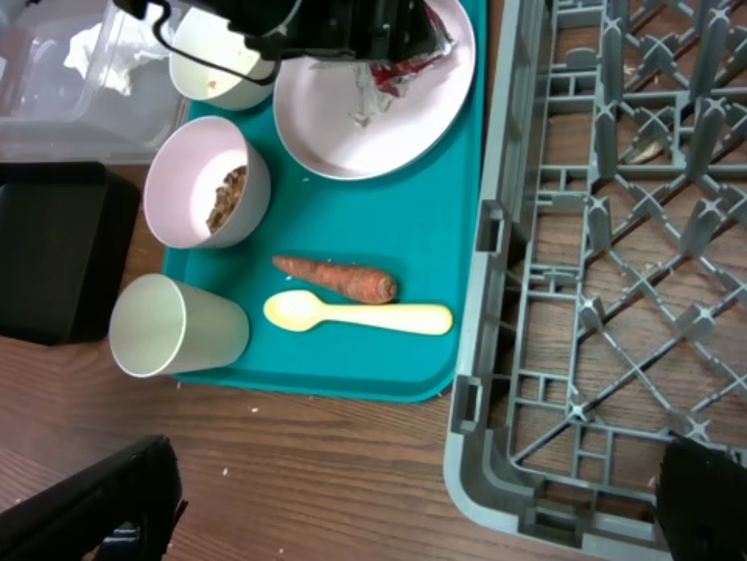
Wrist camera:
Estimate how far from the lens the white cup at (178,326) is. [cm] Somewhere near 38cm.
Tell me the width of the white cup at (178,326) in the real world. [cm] It's about 7cm across.
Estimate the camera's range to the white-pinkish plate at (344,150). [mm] About 435mm from the camera.
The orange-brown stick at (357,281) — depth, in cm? It's roughly 38cm from the lens.
